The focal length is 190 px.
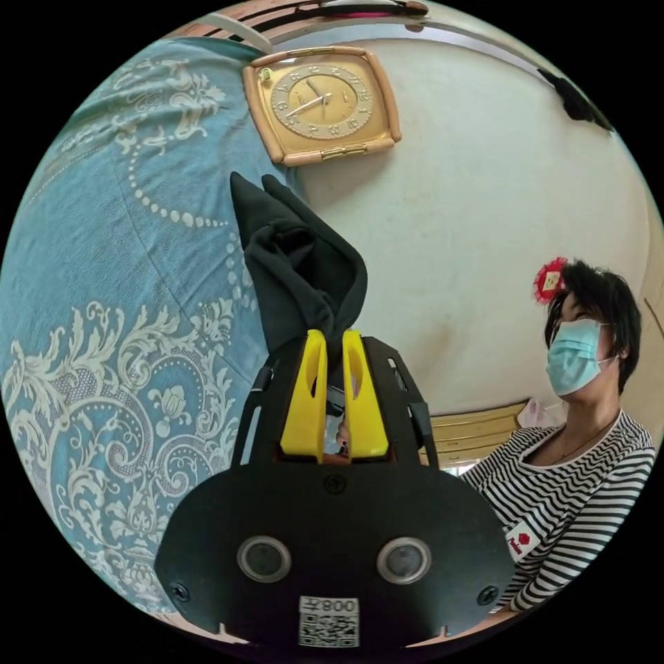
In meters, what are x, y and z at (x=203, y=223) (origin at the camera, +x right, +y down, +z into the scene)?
(-0.231, -0.202, 0.255)

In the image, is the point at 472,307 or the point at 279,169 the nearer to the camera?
the point at 279,169

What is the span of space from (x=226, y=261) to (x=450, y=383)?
1.899 meters

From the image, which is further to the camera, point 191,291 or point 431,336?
point 431,336

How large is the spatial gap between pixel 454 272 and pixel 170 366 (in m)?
1.114

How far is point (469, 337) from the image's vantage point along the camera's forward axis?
1.149m

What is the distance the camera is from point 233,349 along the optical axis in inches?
13.40

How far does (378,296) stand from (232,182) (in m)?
0.863

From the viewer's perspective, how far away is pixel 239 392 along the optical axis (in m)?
0.348

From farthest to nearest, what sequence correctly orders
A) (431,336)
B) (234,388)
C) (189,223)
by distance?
(431,336), (234,388), (189,223)

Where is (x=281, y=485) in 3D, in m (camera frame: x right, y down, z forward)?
(-0.016, 0.043, 0.046)

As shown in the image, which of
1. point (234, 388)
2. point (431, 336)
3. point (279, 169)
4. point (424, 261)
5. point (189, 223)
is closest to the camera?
point (189, 223)

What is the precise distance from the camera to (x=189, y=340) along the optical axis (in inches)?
9.78

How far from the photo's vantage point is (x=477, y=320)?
1034 mm

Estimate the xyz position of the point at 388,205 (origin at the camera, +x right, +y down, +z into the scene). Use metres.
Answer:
(0.219, -0.549, 0.672)

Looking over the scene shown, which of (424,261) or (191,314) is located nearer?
(191,314)

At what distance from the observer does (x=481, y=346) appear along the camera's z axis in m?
1.197

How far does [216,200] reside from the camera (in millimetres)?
273

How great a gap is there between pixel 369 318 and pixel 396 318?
0.533 feet

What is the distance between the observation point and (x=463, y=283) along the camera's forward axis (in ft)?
2.867

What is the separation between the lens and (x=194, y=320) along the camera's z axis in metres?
0.256

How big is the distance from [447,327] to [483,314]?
0.247 m
